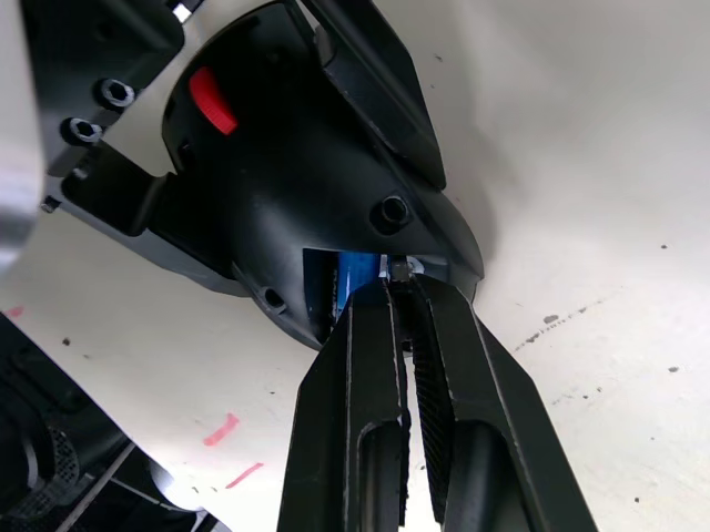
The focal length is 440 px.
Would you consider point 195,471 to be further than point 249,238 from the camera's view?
Yes

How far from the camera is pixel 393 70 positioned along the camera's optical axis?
0.302ft

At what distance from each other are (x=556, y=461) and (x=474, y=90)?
9.9 centimetres

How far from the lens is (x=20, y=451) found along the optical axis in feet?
0.944

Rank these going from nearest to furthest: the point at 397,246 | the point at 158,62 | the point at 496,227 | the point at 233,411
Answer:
the point at 158,62, the point at 397,246, the point at 496,227, the point at 233,411

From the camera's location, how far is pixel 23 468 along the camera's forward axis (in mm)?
291

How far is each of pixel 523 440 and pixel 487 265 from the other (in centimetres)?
8.3

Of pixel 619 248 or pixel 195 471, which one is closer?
pixel 619 248

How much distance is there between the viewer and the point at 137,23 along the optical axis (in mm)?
68

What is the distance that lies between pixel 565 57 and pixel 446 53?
0.103ft

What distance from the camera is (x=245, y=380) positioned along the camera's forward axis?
0.559 feet

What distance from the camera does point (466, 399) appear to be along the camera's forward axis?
2.42 inches

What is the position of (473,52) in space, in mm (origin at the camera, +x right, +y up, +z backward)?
(33, 56, -121)

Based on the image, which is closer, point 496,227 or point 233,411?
point 496,227

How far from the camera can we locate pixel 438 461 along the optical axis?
0.066m

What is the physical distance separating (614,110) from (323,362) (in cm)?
10.4

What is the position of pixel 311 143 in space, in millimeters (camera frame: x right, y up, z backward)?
(-11, 27, -108)

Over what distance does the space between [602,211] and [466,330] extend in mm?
78

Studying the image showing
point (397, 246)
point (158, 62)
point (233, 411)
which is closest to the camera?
point (158, 62)

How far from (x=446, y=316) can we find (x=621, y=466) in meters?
0.118

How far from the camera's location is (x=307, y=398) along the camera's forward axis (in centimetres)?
6.6

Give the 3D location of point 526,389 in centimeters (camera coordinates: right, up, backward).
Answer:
(2.6, -2.1, -6.6)

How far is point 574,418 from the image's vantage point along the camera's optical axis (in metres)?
0.144
